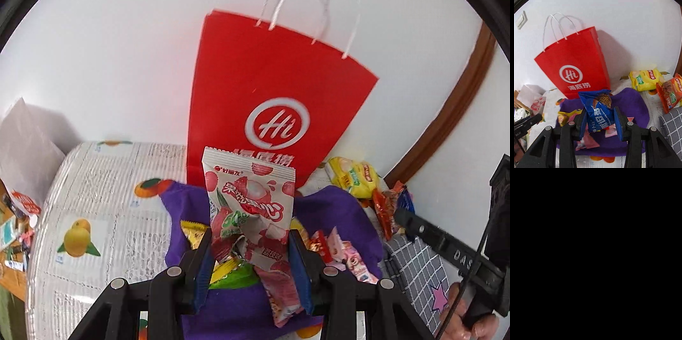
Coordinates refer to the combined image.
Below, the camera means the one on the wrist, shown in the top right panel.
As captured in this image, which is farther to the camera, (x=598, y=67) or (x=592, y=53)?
(x=598, y=67)

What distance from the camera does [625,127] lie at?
6.9cm

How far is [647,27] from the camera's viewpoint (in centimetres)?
21.4

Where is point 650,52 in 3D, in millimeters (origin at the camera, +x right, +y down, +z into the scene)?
(249, -153, 298)

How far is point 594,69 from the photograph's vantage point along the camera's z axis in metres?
0.249

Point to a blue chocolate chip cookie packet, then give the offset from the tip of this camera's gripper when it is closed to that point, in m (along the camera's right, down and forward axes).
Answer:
[599,113], offset (-0.004, -0.002, -0.024)

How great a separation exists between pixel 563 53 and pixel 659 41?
0.397 metres

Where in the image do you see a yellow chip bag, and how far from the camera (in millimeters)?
[644,80], 291 millimeters

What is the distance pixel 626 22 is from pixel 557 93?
1.729 feet

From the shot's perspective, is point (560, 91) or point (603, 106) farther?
point (560, 91)

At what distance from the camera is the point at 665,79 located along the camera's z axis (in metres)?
0.310

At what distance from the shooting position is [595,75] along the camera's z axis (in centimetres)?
26.6

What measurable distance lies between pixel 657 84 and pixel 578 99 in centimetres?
34.1

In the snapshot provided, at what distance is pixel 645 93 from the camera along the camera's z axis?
0.299m

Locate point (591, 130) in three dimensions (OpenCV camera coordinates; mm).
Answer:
(-11, 68, 102)

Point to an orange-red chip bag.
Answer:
[673, 92]

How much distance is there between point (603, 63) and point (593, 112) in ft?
0.720

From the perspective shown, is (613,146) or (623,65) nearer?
(613,146)

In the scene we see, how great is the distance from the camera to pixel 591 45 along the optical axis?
191 millimetres

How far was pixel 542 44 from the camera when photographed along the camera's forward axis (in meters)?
0.279
